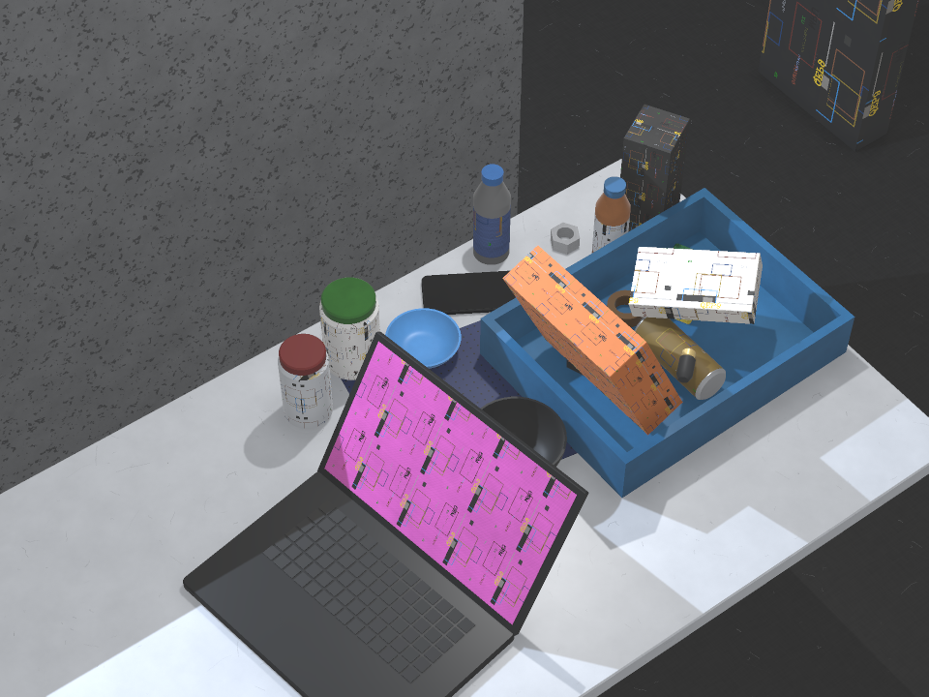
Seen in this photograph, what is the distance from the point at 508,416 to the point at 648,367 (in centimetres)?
22.5

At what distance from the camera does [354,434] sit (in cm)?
241.5

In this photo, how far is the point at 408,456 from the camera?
2.367 metres

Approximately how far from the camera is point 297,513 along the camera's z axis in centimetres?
241.9

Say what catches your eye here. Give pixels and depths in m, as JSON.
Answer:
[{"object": "box", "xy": [653, 163], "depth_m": 2.604}]

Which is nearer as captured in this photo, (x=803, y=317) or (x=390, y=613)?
(x=390, y=613)

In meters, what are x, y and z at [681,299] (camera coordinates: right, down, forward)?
(0.288, -0.065, 2.527)

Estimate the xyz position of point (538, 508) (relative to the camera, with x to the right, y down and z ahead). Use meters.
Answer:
(0.088, 0.190, 2.260)

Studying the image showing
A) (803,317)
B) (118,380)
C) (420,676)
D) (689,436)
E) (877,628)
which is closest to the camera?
(420,676)

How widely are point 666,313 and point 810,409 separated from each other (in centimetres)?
23.1

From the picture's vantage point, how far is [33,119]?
2474mm

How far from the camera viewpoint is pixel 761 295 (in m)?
2.661

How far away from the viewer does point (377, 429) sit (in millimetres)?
2391

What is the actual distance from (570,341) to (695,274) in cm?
26.0

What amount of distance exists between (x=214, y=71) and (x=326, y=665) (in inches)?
33.56

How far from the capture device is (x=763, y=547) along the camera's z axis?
2401 mm

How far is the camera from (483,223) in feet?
8.658

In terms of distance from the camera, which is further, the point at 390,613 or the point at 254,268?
the point at 254,268
